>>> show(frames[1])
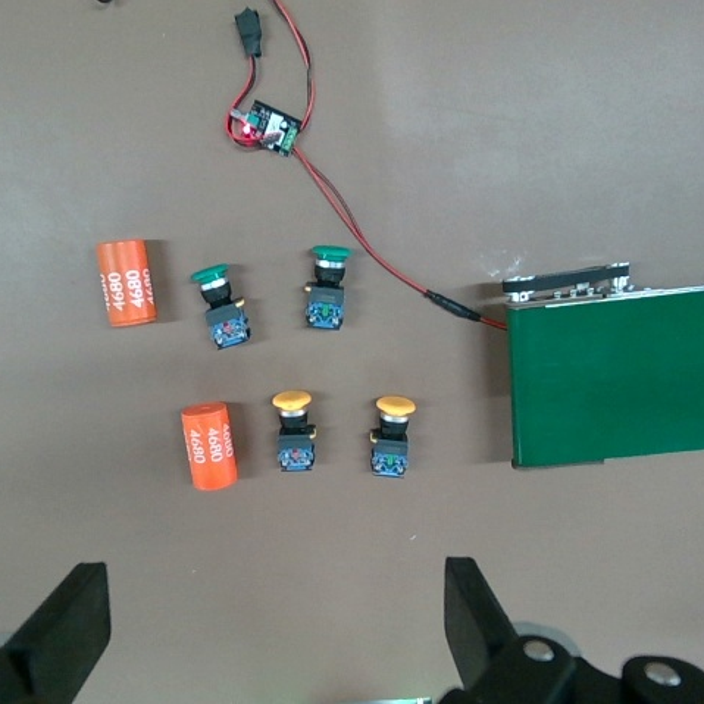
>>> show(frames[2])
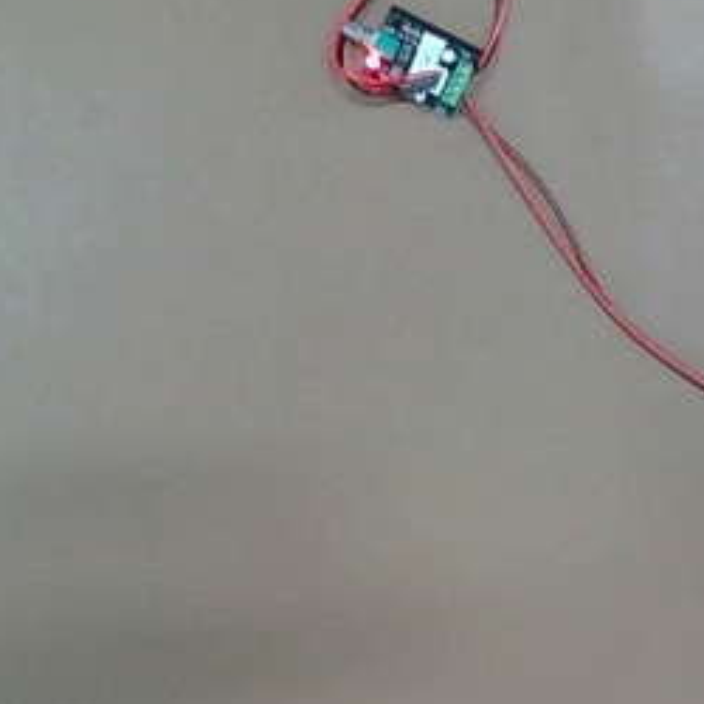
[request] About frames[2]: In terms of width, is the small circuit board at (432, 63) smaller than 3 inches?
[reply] yep
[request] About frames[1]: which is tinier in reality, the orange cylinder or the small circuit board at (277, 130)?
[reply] small circuit board
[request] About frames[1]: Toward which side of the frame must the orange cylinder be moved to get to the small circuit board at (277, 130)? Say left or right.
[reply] right
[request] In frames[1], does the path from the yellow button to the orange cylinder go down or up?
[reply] up
